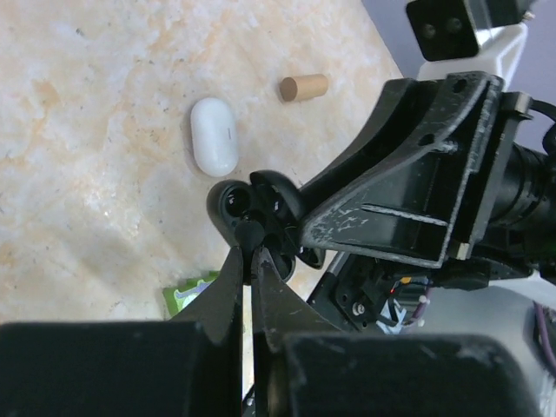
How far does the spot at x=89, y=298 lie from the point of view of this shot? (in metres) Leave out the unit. 0.25
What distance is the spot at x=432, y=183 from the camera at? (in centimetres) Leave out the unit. 21
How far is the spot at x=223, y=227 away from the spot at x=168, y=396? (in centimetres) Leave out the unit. 16
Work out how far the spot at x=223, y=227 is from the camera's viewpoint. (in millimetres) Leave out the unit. 188
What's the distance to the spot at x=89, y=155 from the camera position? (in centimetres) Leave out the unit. 26
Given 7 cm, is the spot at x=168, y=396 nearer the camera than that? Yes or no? yes
